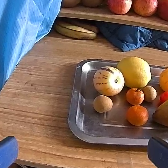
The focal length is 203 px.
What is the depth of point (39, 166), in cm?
24.4
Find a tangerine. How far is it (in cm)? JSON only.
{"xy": [137, 115], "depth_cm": 29.1}
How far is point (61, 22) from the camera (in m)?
0.522
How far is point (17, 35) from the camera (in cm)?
36.3
